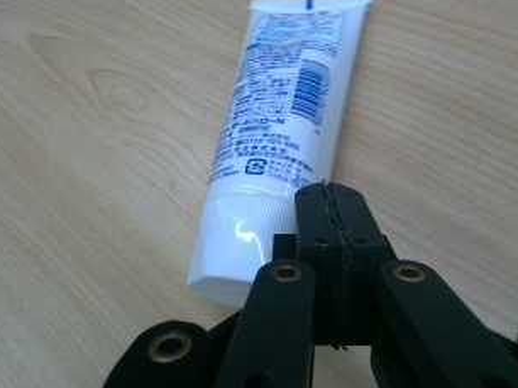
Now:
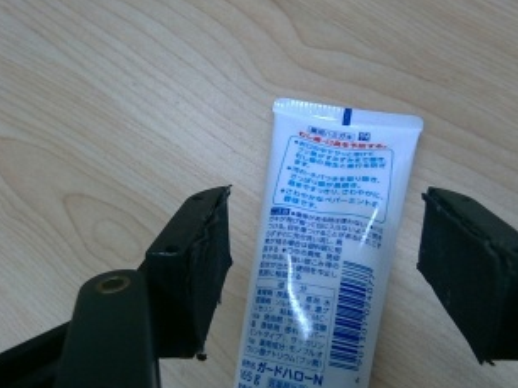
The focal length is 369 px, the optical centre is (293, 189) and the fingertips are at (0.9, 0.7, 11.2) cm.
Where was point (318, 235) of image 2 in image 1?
[282, 51]
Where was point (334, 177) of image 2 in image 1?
[297, 31]
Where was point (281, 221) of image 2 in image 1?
[254, 50]
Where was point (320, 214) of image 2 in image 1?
[285, 43]
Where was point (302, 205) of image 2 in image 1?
[270, 42]
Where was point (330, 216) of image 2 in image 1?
[293, 43]
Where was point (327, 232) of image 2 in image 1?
[289, 49]
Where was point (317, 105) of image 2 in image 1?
out of view
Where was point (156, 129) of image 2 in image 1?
[171, 26]
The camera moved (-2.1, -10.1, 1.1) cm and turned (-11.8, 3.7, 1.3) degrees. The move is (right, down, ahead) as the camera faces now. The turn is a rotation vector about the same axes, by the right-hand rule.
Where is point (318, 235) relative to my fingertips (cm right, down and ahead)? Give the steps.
Same point in image 1: (282, 51)
Lens distortion: small
Without the rotation = (282, 51) rotated by (11.8, -3.7, -1.3) degrees = (251, -45)
Disparity in y = -45 - 235 = -280 px
Pixels from centre = -45 - 189 = -234 px
Depth = (focal length * move down - pixels from centre * move ahead) / disparity = (369 * (-10.1) - (-234) * 1.1) / (-280) = (-3726.9 - (-257.4)) / (-280) = -3469.5 / (-280) = 12.4 cm
Right of the camera = (x - centre x) * depth / focal length = (318 - 293) * 12.4 / 369 = 0.8 cm
Down from the camera = (y - centre y) * depth / focal length = (235 - 189) * 12.4 / 369 = 1.5 cm
From the fingertips = (right, down, depth) - fingertips = (0.8, 1.5, 12.4) - (0.9, 0.7, 11.2) = (-0.1, 0.8, 1.2) cm
Would the fingertips close on that exact spot? maybe
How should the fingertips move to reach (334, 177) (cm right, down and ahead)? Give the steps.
Same point in image 1: (297, 31)
Lens distortion: small
Without the rotation = (297, 31) rotated by (11.8, -3.7, -1.3) degrees = (267, -69)
Disparity in y = -69 - 177 = -246 px
Pixels from centre = -69 - 189 = -258 px
Depth = (focal length * move down - pixels from centre * move ahead) / disparity = (369 * (-10.1) - (-258) * 1.1) / (-246) = (-3726.9 - (-283.8)) / (-246) = -3443.1 / (-246) = 14.0 cm
Right of the camera = (x - centre x) * depth / focal length = (334 - 293) * 14.0 / 369 = 1.6 cm
Down from the camera = (y - centre y) * depth / focal length = (177 - 189) * 14.0 / 369 = -0.5 cm
From the fingertips = (right, down, depth) - fingertips = (1.6, -0.5, 14.0) - (0.9, 0.7, 11.2) = (0.7, -1.2, 2.8) cm
Would the fingertips close on that exact spot? no
